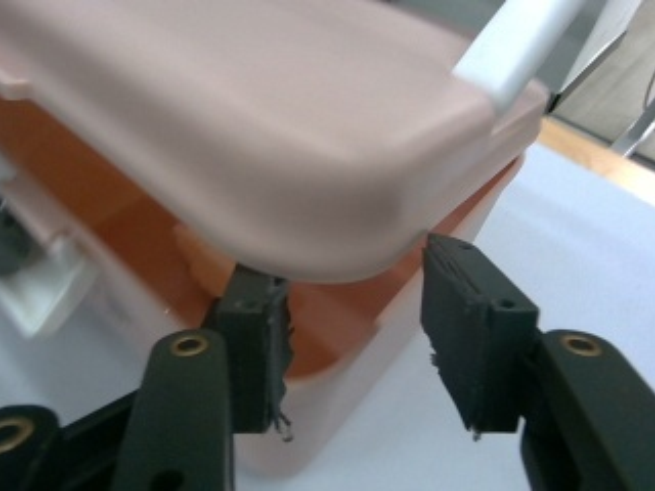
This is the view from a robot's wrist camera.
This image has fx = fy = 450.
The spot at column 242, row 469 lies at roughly 20.9 cm from the camera.
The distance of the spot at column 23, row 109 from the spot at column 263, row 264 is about 20.0 cm.
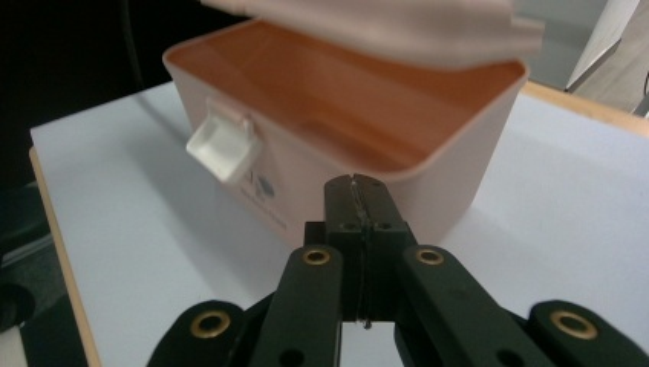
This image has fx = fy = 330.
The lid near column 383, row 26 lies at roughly 12.4 cm from the camera.
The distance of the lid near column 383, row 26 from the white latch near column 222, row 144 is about 11.4 cm.
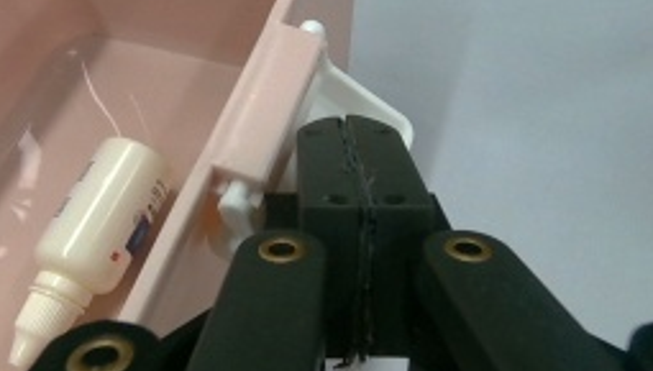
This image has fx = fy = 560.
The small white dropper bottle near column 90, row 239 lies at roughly 18.6 cm from the camera.
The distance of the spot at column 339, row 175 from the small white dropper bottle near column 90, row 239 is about 12.5 cm.
